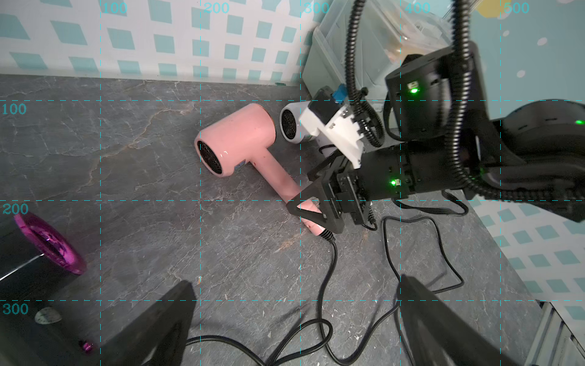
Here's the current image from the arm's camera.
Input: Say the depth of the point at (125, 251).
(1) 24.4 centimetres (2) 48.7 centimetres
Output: 1
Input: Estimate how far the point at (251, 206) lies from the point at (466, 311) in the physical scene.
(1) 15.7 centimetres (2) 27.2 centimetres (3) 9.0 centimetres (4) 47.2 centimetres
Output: 4
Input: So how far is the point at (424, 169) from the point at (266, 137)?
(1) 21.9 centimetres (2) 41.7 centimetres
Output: 1
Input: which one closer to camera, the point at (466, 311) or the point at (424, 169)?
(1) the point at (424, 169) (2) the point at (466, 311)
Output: 1
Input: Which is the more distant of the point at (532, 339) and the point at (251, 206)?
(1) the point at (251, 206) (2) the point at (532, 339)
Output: 2
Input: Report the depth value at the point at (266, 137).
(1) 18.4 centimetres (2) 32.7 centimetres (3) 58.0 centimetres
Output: 2
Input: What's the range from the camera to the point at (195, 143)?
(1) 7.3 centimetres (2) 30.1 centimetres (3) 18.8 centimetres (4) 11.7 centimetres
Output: 2
